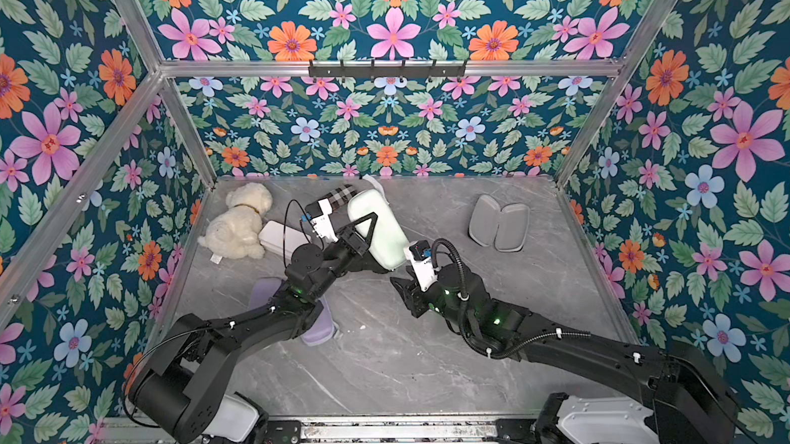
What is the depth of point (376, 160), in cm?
121.5
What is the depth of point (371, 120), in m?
1.097
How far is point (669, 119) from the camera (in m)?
0.834
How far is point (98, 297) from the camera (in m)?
0.781
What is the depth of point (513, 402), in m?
0.801
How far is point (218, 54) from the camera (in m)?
0.936
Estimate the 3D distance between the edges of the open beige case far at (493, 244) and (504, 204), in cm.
15.0
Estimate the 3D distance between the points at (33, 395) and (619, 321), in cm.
127.4
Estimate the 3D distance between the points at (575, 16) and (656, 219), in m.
0.519
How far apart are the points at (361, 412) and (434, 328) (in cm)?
25.7
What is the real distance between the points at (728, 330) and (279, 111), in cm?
114.4
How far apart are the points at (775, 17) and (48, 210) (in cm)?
128.1
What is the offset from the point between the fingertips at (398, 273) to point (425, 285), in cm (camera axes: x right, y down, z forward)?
4.4, 0.7, -9.4
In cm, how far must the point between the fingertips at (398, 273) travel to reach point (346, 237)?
16.7
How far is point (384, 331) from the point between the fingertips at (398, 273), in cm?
19.5
